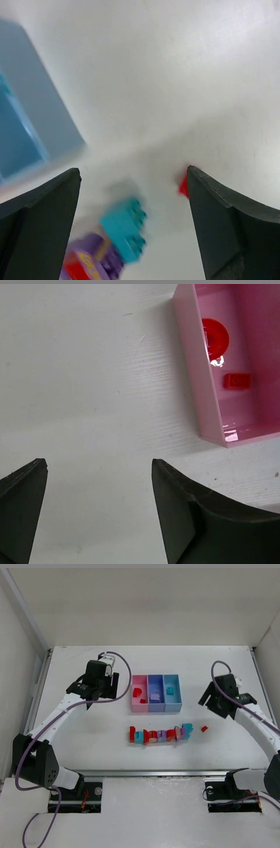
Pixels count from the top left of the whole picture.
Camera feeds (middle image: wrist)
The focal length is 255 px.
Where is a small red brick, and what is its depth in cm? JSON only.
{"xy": [237, 380], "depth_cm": 27.9}
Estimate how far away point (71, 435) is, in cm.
30.3
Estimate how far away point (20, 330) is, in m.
0.297
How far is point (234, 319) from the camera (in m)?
0.278
